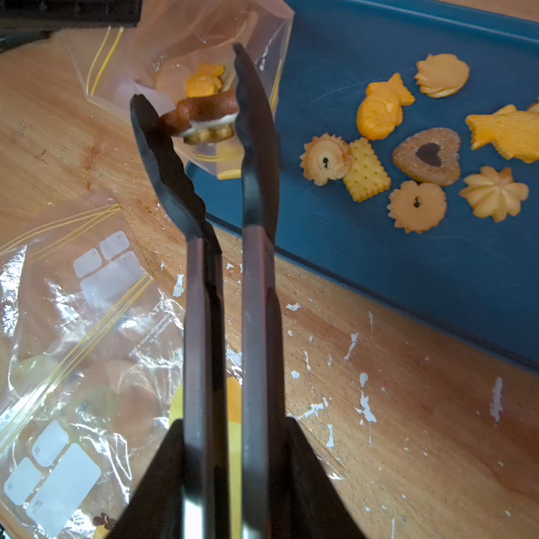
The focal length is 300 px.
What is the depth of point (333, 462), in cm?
22.3
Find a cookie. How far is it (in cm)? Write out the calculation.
Location: (426, 158)
Edge pixels: (426, 130), (426, 182)
Size in pixels = 182 - 130 = 52 px
Actual size ≈ 4.4 cm
Distance from the camera = focal length × actual size / size in pixels = 300 × 4.4 / 52 = 25.4 cm
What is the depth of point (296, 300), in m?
0.25
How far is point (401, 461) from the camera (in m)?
0.22
